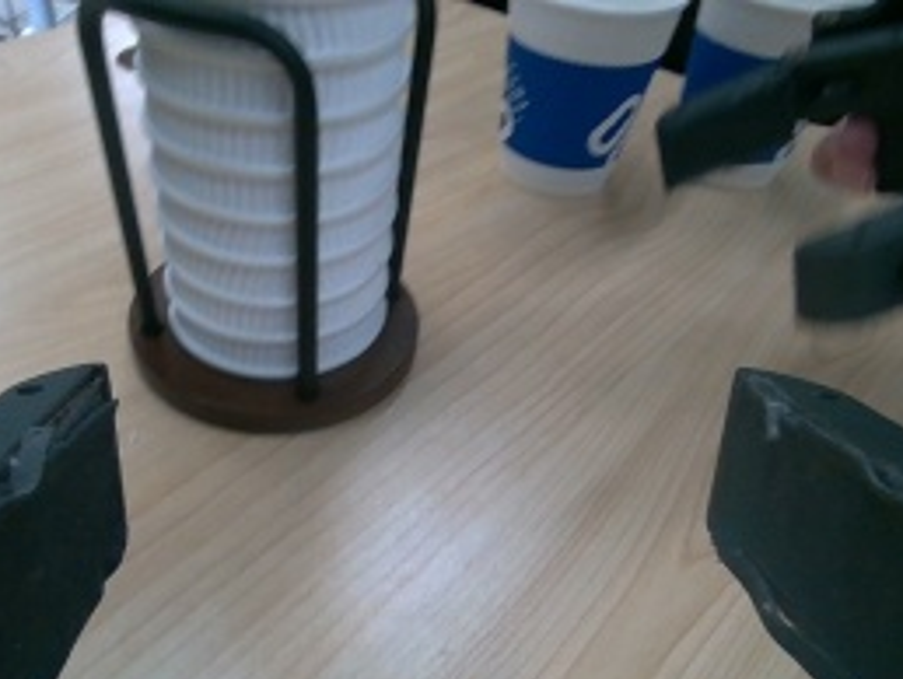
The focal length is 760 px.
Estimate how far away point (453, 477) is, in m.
0.25
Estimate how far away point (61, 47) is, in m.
0.47
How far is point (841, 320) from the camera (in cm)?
16.7
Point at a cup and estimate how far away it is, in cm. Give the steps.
Position in the image: (586, 50)
Endpoints: (507, 90), (643, 99)
Apparent size = √((643 - 507)² + (99 - 90)²) = 136 px
Real size ≈ 6.3 cm
Distance = focal length × real size / apparent size = 760 × 6.3 / 136 = 35.2 cm
